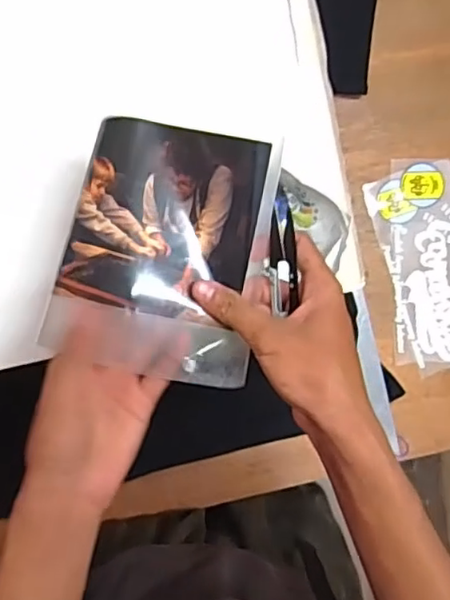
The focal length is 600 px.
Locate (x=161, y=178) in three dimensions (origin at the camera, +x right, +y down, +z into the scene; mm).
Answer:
(-44, -84, 412)

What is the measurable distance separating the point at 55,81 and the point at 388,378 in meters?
0.507

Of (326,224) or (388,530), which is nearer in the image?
(388,530)

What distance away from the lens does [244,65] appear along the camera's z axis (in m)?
0.553

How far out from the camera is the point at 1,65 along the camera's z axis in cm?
52.6

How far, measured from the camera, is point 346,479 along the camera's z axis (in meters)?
0.380

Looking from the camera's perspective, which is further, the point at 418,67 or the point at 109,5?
the point at 418,67

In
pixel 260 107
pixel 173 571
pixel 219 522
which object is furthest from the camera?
pixel 219 522

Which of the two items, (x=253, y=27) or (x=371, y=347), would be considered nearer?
(x=253, y=27)

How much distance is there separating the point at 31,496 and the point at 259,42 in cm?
42.8

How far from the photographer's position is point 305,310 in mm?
402

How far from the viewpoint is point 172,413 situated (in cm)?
75.4

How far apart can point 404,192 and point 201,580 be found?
1.642 feet

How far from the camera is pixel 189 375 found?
426 millimetres

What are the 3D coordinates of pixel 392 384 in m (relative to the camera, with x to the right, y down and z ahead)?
(0.203, 0.104, 0.751)

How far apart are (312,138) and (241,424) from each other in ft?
1.197

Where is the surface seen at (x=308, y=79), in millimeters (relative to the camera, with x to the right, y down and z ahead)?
(75, -201, 552)

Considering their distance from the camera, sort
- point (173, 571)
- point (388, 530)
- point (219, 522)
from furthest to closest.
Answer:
1. point (219, 522)
2. point (173, 571)
3. point (388, 530)

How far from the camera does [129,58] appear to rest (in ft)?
1.798

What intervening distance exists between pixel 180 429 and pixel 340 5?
53.9cm

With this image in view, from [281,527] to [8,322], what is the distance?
1.257 feet

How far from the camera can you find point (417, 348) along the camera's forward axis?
754 mm

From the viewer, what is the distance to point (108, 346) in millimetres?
420
